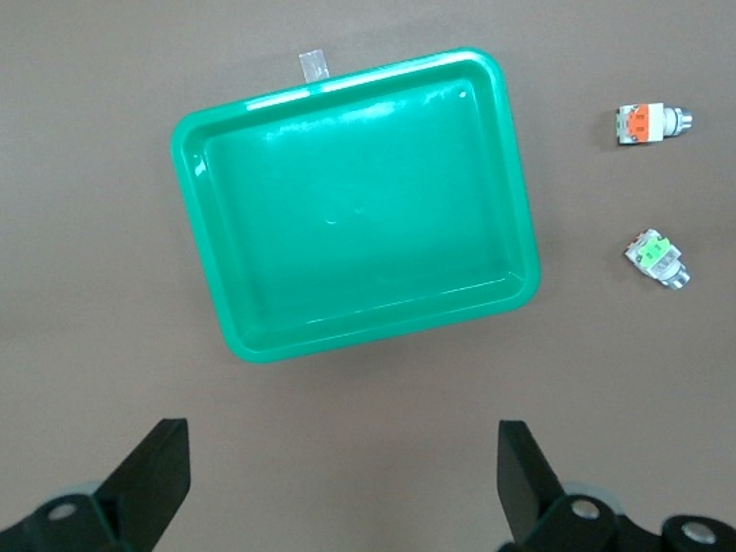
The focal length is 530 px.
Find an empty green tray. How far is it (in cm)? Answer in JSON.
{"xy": [348, 200], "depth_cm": 54.5}
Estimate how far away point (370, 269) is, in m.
0.56
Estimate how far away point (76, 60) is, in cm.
52.7
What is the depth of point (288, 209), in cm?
54.7
